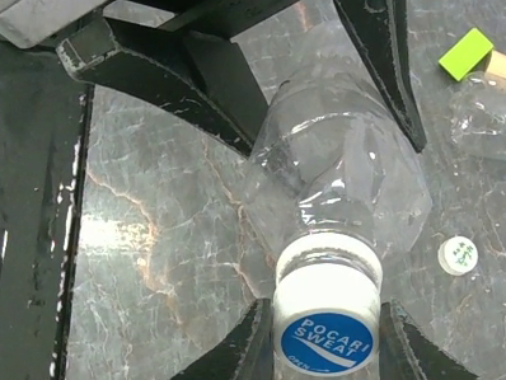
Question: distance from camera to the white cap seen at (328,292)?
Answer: roughly 13.7 cm

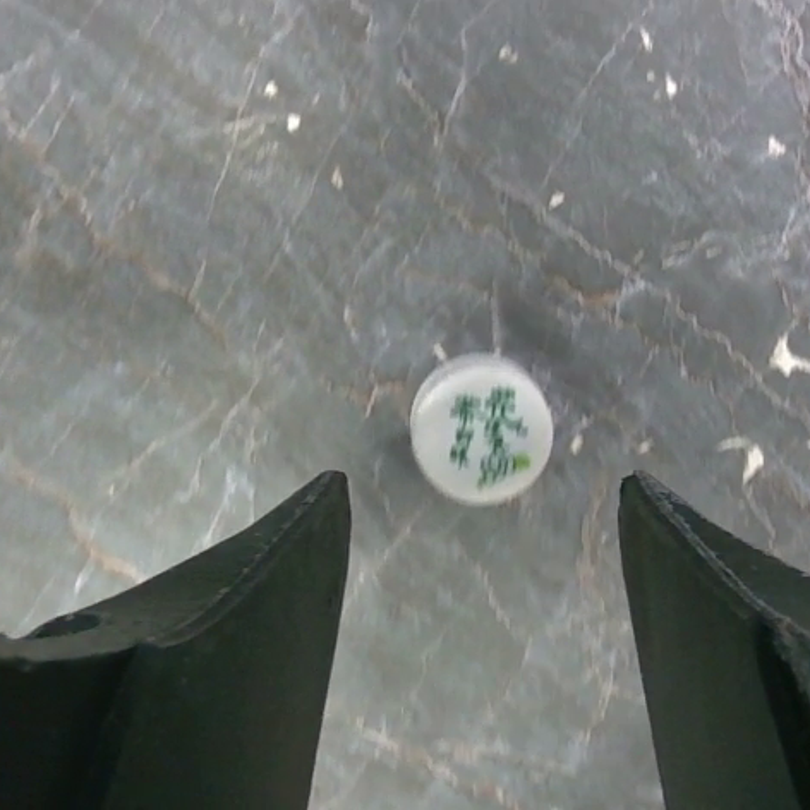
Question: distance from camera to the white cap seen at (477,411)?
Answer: roughly 15.1 cm

